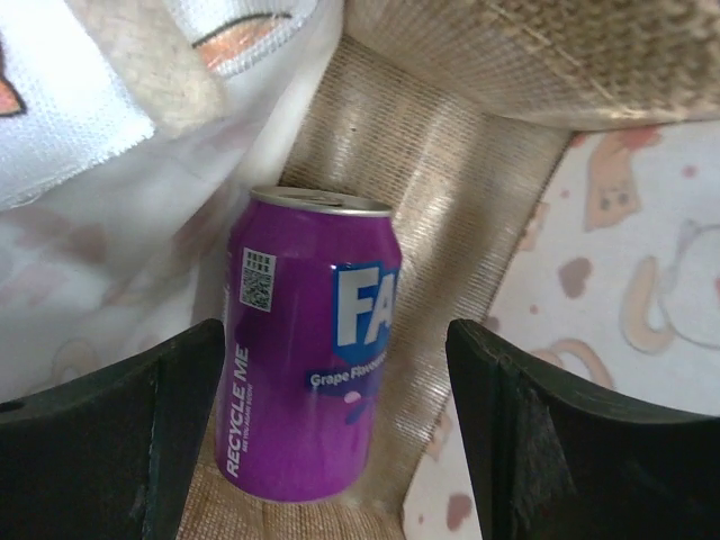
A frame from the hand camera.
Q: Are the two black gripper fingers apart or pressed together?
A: Apart
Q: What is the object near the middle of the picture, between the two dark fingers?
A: A purple drink can
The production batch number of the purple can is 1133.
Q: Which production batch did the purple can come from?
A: Batch 1133
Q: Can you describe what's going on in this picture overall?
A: A purple grape-flavoured drink can rests on tan woven fabric, seen between two black gripper fingers. Around it is white fabric printed with hearts and other shapes in pinkish and brownish tones.
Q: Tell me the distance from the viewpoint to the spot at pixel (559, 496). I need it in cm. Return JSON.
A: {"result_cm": 7.1}
